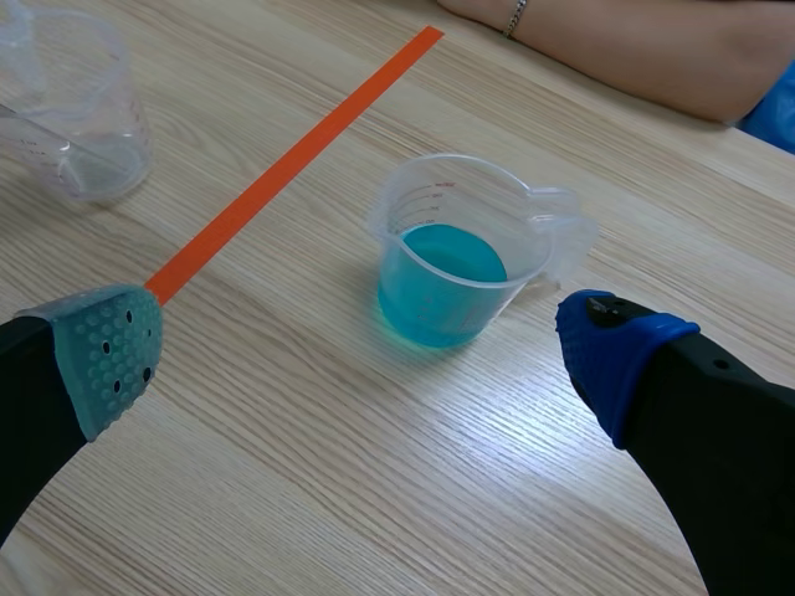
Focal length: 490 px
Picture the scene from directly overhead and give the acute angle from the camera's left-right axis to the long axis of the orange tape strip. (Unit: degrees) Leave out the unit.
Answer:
58
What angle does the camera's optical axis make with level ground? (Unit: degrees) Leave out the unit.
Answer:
61
